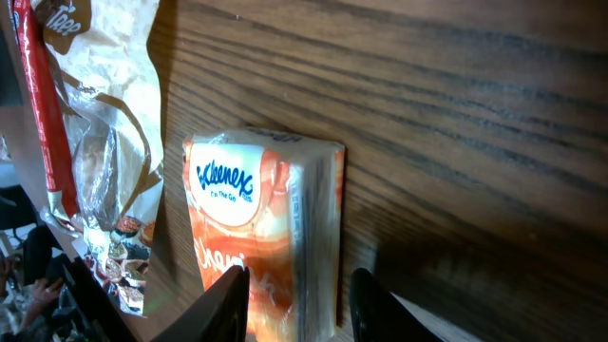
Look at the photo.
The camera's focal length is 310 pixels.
How far is point (309, 94) from me, looking through this camera in centimeters?
Answer:
The camera is 9.7 cm from point (309, 94).
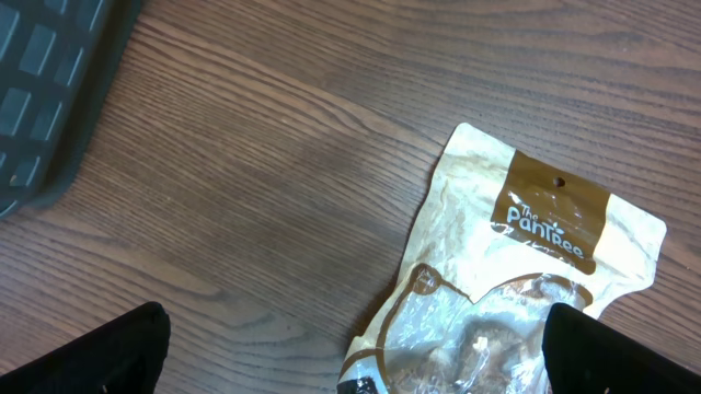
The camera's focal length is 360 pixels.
How far is point (449, 15) from me, looking through this camera in centimeters?
Answer:
The camera is 25.5 cm from point (449, 15).
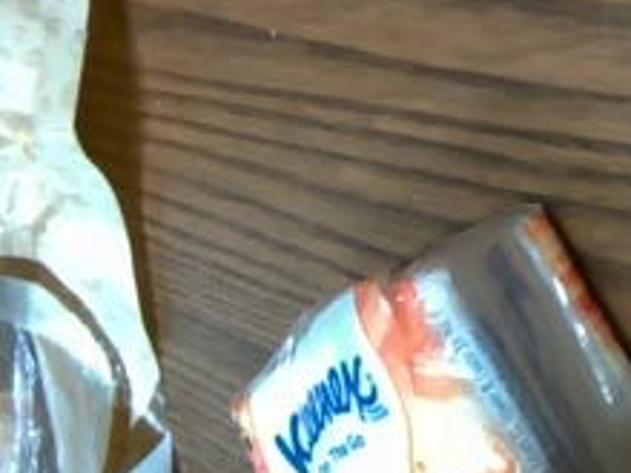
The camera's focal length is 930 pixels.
How far is point (440, 190) from me, looking through this camera in centimeters?
Answer:
The camera is 12.6 cm from point (440, 190).
